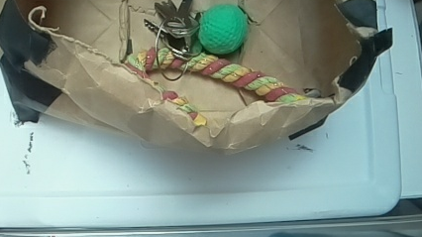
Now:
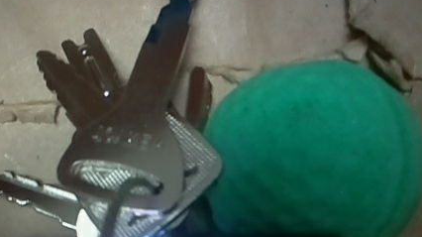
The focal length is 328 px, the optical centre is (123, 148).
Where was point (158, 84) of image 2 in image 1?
[184, 6]
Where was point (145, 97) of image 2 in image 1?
[180, 8]
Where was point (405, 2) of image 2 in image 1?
[255, 1]
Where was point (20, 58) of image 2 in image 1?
out of view
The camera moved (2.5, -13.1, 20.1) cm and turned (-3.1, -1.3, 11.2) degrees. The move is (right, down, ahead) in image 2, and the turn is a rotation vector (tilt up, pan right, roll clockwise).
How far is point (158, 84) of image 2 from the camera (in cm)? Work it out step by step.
In image 1: (184, 6)
Lens distortion: small
Corrected for the turn = (184, 6) rotated by (3.1, 1.3, -11.2) degrees = (162, -26)
Disparity in y = -26 − 84 = -110 px
Pixels from centre = -26 − 148 = -174 px
Depth = (focal length × move down − pixels from centre × move ahead) ÷ disparity = (328 × (-13.1) − (-174) × 20.1) ÷ (-110) = (-4296.8 − (-3497.4)) ÷ (-110) = -799.4 ÷ (-110) = 7.3 cm
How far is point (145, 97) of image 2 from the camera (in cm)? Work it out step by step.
In image 1: (180, 8)
Lens distortion: small
Corrected for the turn = (180, 8) rotated by (3.1, 1.3, -11.2) degrees = (158, -23)
Disparity in y = -23 − 97 = -120 px
Pixels from centre = -23 − 148 = -171 px
Depth = (focal length × move down − pixels from centre × move ahead) ÷ disparity = (328 × (-13.1) − (-171) × 20.1) ÷ (-120) = (-4296.8 − (-3437.1)) ÷ (-120) = -859.7 ÷ (-120) = 7.2 cm
